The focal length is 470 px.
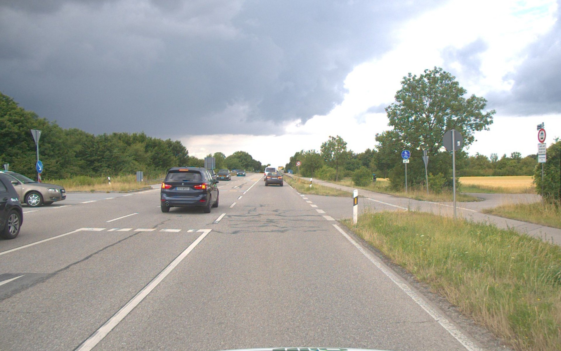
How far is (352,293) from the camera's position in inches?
241

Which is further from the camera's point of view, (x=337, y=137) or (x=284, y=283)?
(x=337, y=137)

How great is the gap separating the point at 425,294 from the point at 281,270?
7.78ft

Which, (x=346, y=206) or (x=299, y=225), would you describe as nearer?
(x=299, y=225)

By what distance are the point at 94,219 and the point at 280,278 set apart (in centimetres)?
984

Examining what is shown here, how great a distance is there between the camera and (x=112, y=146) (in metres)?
60.5

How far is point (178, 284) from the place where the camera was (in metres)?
6.50

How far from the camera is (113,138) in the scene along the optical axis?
209 ft

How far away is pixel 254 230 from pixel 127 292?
6.58m

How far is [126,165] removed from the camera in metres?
59.4

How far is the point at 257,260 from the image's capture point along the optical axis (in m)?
8.39

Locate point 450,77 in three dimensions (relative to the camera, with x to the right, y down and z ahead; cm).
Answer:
(1216, -666, 3470)

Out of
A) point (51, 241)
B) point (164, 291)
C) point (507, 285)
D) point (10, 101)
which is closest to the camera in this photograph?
point (507, 285)

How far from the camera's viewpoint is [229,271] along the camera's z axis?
24.3 ft

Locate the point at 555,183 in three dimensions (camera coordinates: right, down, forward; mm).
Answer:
(10904, 405, 19036)

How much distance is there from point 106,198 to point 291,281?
2193 cm

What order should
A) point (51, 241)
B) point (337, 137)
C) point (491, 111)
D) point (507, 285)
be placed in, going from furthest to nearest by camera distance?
point (337, 137) > point (491, 111) > point (51, 241) > point (507, 285)

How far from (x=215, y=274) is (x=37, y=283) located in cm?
242

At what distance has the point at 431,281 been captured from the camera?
21.7 feet

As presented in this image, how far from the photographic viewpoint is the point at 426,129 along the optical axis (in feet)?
108

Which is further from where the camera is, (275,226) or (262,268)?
(275,226)

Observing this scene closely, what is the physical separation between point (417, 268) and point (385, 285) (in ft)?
3.03

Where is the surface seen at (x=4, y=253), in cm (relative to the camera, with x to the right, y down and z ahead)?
(-515, 140, 865)
